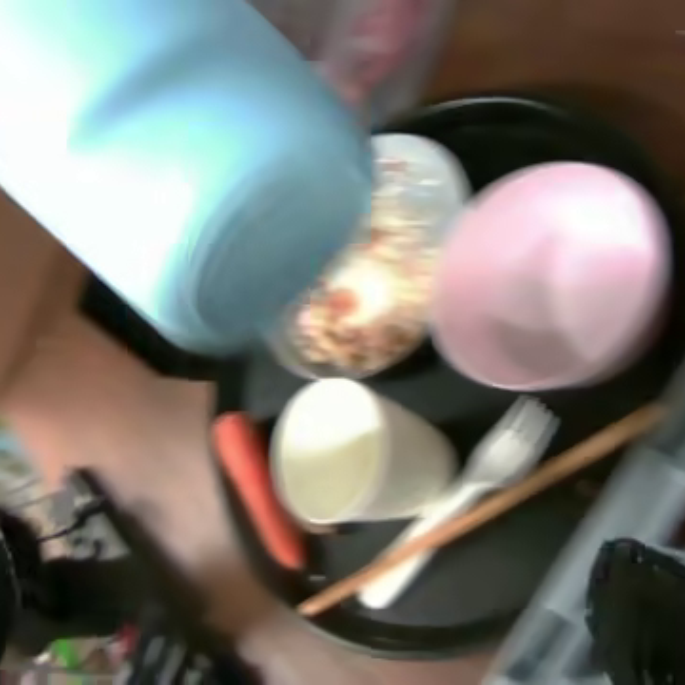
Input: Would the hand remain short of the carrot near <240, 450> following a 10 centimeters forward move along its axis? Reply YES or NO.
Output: YES
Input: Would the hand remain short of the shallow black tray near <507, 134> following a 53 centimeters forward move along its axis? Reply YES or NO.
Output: NO
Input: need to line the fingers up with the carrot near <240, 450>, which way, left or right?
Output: Left
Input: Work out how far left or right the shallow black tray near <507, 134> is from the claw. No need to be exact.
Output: Right by 5 inches
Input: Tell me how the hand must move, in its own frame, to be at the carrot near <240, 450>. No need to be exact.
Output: Left by 2 inches, down by 8 inches, forward by 12 inches
